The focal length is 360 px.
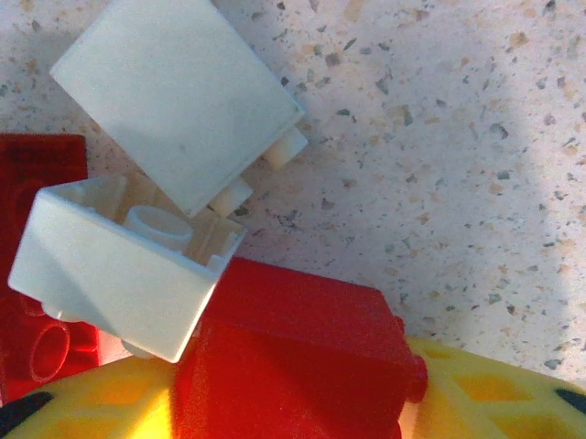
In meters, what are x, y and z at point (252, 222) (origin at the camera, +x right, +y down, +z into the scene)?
(-0.010, 0.000, 0.089)

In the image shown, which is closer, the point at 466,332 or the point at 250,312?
the point at 250,312

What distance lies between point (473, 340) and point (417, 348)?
0.03 metres

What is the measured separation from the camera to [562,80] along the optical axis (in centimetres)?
8.0

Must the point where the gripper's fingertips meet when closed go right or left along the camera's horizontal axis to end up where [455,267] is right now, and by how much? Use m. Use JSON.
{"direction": "right", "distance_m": 0.039}

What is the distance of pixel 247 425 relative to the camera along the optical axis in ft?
0.21

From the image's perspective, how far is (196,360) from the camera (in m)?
0.06

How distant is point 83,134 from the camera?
0.277 ft

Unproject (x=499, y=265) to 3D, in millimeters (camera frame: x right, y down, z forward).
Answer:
(52, 11, 90)

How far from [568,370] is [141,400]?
107 millimetres

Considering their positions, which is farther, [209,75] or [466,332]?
[466,332]

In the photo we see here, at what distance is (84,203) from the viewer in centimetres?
6.0

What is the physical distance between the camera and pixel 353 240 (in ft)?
0.29

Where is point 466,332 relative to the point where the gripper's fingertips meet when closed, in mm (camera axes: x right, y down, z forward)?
(44, -6, 1)

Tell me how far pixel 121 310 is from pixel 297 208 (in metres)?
0.04

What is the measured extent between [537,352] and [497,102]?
6.7 cm

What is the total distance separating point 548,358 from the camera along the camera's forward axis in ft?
0.31

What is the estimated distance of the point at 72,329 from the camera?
0.290 feet

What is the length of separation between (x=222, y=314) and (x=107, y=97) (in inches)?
1.82

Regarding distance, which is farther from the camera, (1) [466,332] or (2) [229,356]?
(1) [466,332]

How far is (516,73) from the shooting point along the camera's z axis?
0.08 m

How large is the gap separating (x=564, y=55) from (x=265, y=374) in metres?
0.09

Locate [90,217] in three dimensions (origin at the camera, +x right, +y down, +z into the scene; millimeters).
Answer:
(-33, -1, 57)

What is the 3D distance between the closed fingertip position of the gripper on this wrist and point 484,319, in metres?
0.05
